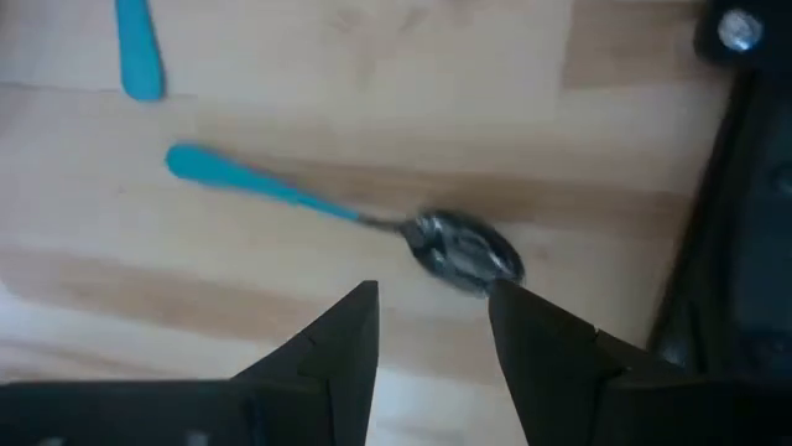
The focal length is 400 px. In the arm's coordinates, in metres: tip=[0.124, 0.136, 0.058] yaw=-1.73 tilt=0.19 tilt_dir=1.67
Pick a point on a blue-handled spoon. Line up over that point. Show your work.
Blue-handled spoon: at (282, 191)
Spot straight below the gripper: (453, 198)
Error right in the picture ≈ -0.083 m
Error up in the picture ≈ -0.002 m
Picture right, in the arm's axes = (cos(yaw), sin(yaw)) = (cos(-1.73), sin(-1.73)) = (-0.159, -0.987)
Picture up, in the arm's axes = (-sin(yaw), cos(yaw)) = (0.987, -0.159)
Move = error right · picture right + error up · picture up = -0.083 · (-0.159, -0.987) + (-0.002) · (0.987, -0.159) = (0.011, 0.082) m
New position = tip + move = (0.124, 0.136) + (0.011, 0.082) = (0.135, 0.218) m
Length of the move = √(0.011² + 0.082²) = 0.083 m
Lined up to begin with (within 0.02 m)? 0.083 ≥ 0.02, so no
